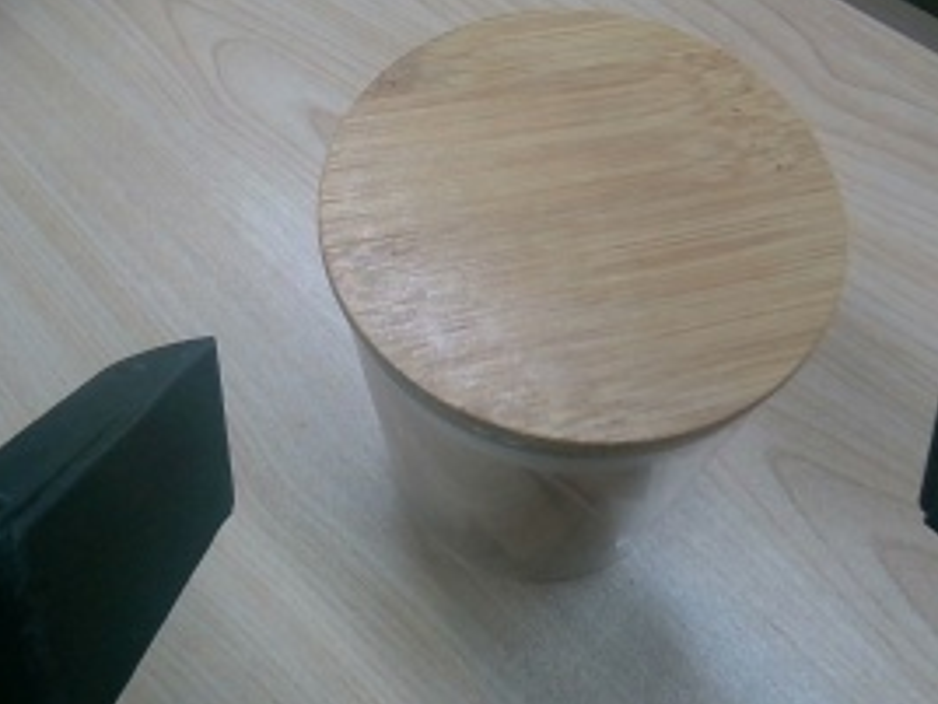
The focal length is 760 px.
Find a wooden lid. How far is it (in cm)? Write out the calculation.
Location: (586, 232)
Endpoints: (323, 232), (845, 232)
Size in the image = 845 - 323 = 522 px
Real size ≈ 6.5 cm
Depth = focal length * real size / size in the image = 760 * 6.5 / 522 = 9.5 cm
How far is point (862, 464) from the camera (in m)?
0.174
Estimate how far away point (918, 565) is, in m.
0.163
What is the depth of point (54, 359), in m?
0.181
